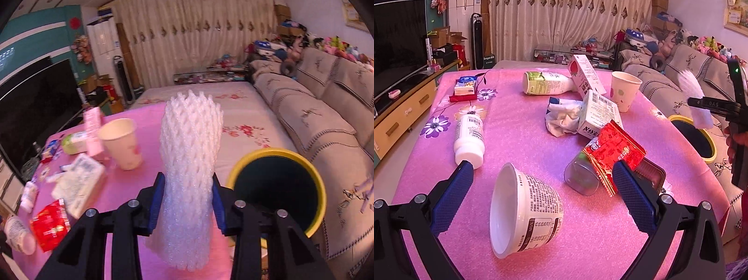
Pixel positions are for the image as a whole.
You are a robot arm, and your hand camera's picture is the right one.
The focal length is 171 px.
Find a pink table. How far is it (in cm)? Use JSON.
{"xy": [514, 128], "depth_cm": 31.8}
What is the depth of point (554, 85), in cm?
41.0
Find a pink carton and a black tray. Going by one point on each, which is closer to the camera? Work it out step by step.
Pink carton: at (585, 78), depth ≈ 38.5 cm
Black tray: at (651, 174), depth ≈ 21.5 cm
Comparison: 21.5 < 38.5
Closer: black tray
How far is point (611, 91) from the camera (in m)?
0.386
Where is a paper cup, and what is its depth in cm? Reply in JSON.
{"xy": [623, 92], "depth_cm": 36.1}
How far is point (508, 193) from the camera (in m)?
0.156
